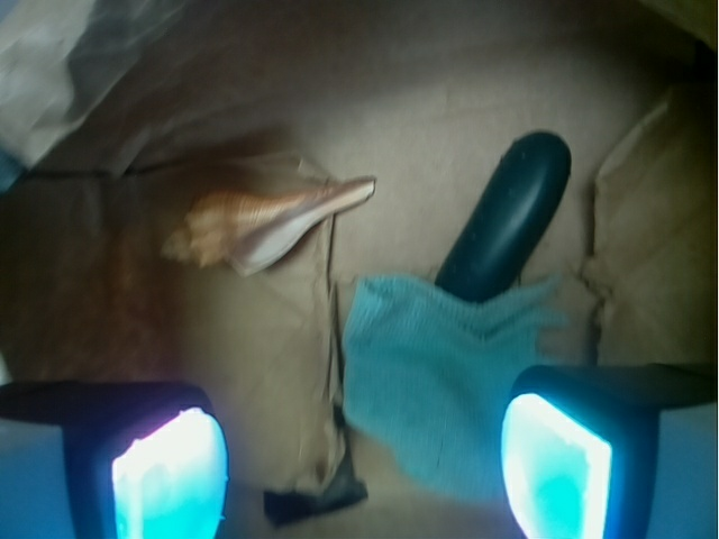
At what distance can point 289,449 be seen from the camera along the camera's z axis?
0.561 feet

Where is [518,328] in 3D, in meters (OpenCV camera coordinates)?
(0.067, 0.020, 0.138)

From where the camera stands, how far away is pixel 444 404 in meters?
0.139

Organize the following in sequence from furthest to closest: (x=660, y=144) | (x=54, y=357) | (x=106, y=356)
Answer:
(x=106, y=356) → (x=54, y=357) → (x=660, y=144)

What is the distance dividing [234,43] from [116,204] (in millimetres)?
89

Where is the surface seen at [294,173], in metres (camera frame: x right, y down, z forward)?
(-0.018, -0.039, 0.144)

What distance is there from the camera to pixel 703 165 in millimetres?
118

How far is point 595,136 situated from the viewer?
129 millimetres

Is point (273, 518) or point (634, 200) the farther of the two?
point (273, 518)

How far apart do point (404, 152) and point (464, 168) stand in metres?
0.024

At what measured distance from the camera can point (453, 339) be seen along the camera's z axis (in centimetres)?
14.1

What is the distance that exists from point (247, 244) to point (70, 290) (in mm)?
73

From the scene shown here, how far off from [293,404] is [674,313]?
0.525 ft

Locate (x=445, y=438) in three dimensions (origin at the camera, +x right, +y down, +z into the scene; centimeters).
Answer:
(3.9, 6.2, 13.8)

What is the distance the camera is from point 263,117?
151mm

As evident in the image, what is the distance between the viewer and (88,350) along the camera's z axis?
15.2 centimetres

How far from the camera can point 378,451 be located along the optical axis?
0.165 meters

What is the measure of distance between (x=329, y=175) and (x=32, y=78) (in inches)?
4.03

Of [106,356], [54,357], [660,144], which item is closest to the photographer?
[660,144]

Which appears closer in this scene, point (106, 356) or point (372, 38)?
point (372, 38)

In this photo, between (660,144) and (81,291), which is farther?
(81,291)

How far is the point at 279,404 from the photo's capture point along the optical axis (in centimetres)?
17.0

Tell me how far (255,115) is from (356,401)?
123mm
